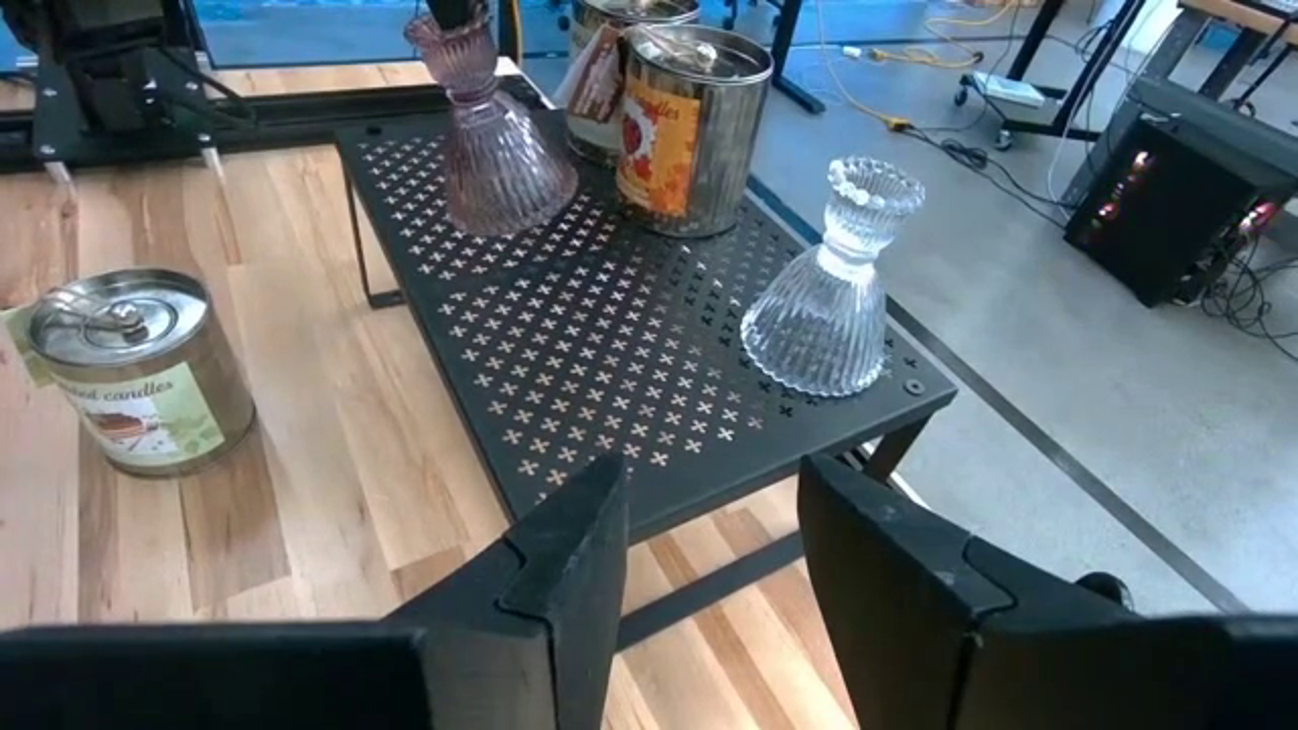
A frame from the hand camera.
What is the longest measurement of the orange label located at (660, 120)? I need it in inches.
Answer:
2.4 inches
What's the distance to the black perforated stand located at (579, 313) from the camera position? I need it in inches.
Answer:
12.2 inches
